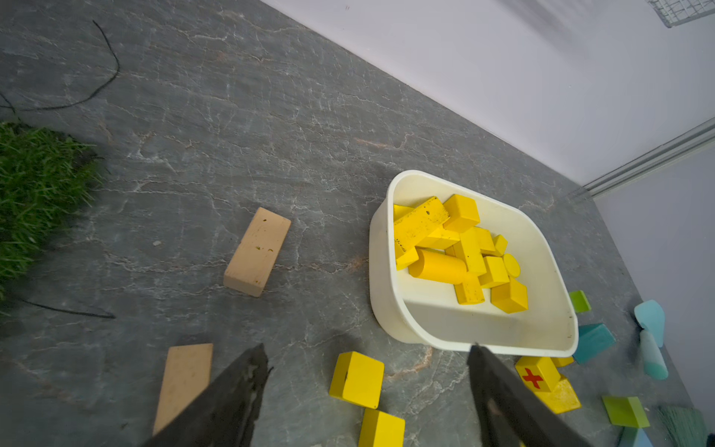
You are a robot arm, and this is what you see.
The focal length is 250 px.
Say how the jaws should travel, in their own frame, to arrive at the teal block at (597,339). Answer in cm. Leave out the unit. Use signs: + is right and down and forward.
(33.2, 21.0, 18.0)

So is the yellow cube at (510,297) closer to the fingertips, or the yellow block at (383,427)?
yellow block

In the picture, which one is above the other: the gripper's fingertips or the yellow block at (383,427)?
the gripper's fingertips

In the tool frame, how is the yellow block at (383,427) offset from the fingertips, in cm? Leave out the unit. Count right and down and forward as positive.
(1.7, 12.4, 3.9)

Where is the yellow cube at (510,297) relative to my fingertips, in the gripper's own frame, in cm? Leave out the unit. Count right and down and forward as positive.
(18.0, 12.5, 16.8)

